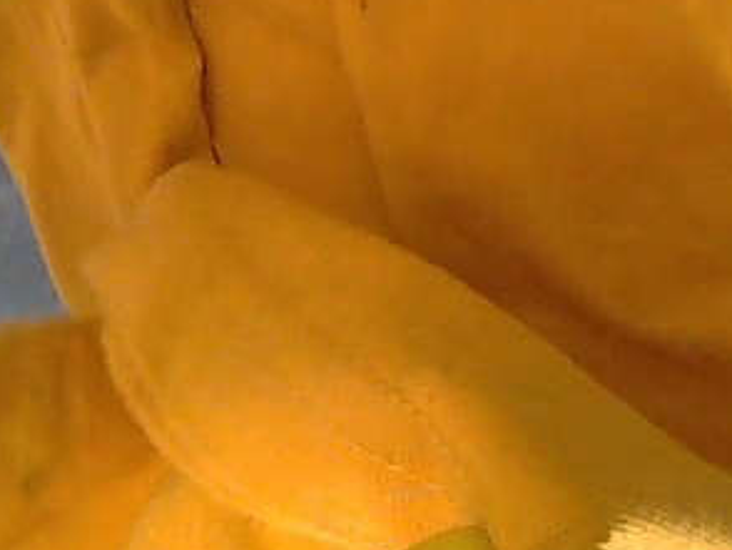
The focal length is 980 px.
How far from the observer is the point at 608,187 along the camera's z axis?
0.565 ft

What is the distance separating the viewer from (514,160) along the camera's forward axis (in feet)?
0.593

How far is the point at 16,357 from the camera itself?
181 millimetres

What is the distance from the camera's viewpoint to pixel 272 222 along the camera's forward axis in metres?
0.172

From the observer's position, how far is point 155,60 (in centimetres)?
21.3

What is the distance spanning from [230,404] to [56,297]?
0.161 m

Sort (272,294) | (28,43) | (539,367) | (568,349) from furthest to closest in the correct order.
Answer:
1. (28,43)
2. (568,349)
3. (272,294)
4. (539,367)

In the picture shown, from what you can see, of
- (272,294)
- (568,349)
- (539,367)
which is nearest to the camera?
(539,367)

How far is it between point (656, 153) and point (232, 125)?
9.7 centimetres

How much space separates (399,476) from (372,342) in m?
0.022

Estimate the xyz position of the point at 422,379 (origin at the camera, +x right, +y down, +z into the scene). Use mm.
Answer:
(8, 14, 131)

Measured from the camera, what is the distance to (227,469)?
0.495 feet

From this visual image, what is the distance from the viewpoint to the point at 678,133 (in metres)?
0.162

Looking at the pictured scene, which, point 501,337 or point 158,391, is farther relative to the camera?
point 158,391

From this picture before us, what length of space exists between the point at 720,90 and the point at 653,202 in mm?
24

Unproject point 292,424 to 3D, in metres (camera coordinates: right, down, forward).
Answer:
(-0.010, 0.021, 0.143)

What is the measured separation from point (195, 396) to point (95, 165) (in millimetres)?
103

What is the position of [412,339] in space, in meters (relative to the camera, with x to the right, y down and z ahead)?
(0.007, 0.009, 0.138)

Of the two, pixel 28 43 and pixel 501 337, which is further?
pixel 28 43

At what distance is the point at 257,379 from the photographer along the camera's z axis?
150 mm

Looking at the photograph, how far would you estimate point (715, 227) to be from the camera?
16.5cm

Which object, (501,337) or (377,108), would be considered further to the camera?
(377,108)

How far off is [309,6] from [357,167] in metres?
0.034
